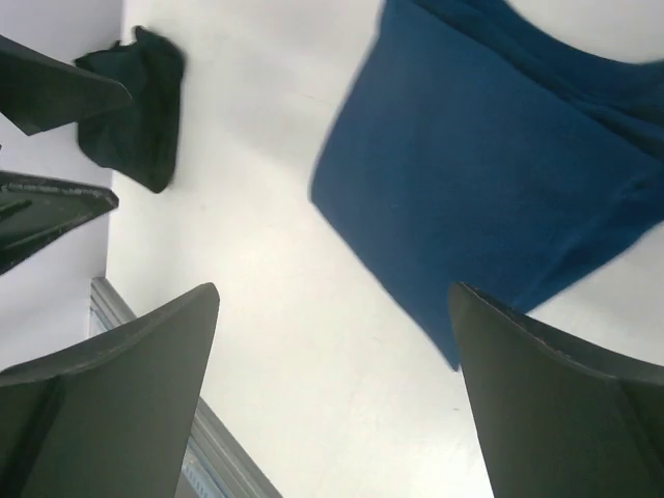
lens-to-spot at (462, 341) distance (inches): 5
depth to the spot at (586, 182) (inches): 10
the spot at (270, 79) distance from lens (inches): 17
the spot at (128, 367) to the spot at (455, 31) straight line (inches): 11
